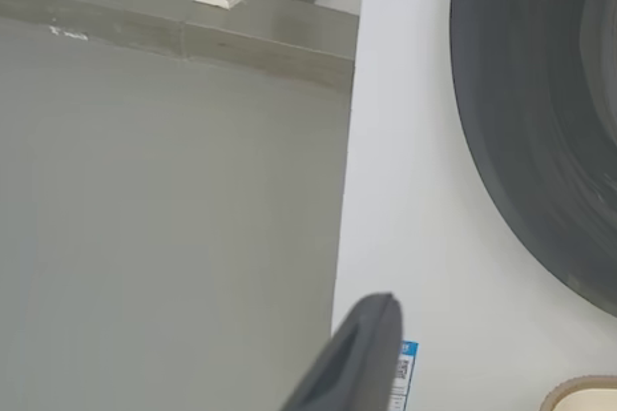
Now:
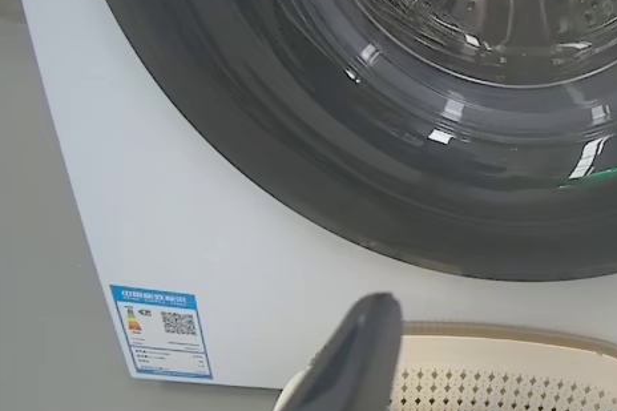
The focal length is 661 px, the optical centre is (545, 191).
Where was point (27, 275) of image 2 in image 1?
[194, 311]
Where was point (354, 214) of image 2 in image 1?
[606, 286]
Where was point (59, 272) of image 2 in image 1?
[223, 308]
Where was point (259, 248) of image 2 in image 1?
[492, 306]
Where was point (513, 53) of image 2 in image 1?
out of view
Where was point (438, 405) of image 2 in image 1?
out of view
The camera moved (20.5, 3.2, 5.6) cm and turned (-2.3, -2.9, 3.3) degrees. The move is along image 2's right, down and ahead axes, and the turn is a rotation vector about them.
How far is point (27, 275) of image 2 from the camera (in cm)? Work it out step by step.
Same point in image 1: (194, 311)
Lens distortion: too large to triangulate
Depth ≈ 67.4 cm
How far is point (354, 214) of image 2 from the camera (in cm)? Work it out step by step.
Same point in image 1: (606, 286)
Lens distortion: small
Without the rotation = (606, 286) rotated by (2.3, 2.9, -3.3) degrees = (644, 255)
Disparity in x = 644 − 354 = 290 px
Pixels from centre = 644 − 545 = 99 px
Depth = (focal length × move right − pixels from centre × move ahead) / disparity = (661 × 20.5 − 99 × 5.6) / 290 = (13550.5 − 554.4) / 290 = 12996.1 / 290 = 44.8 cm
